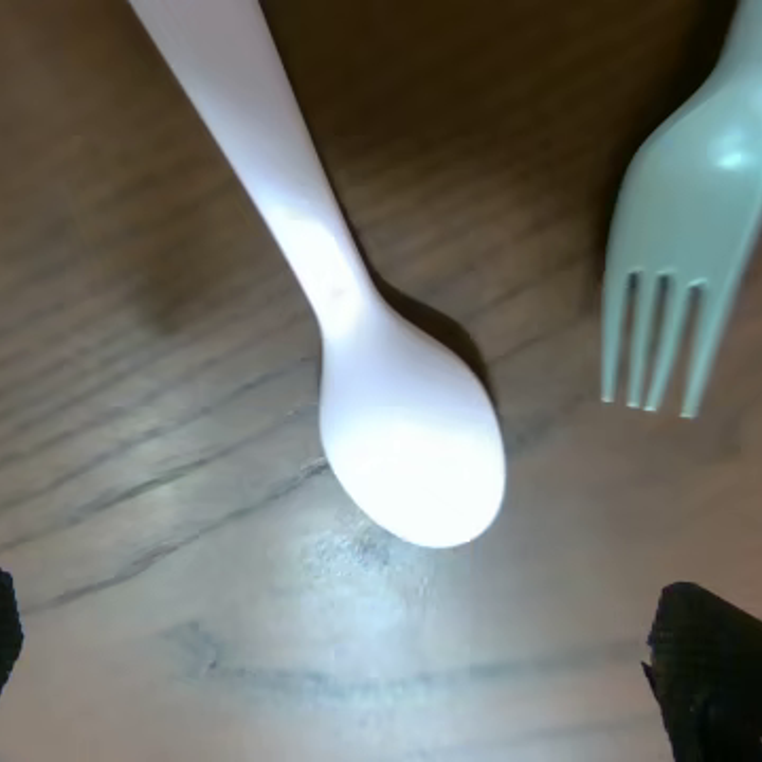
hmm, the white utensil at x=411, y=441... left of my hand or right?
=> right
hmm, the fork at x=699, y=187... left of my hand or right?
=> right
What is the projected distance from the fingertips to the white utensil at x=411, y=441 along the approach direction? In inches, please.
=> 1.9
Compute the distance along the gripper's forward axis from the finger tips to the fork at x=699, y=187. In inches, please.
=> 2.0
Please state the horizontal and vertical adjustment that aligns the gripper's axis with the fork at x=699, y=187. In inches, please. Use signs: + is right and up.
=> 2.5, 2.0
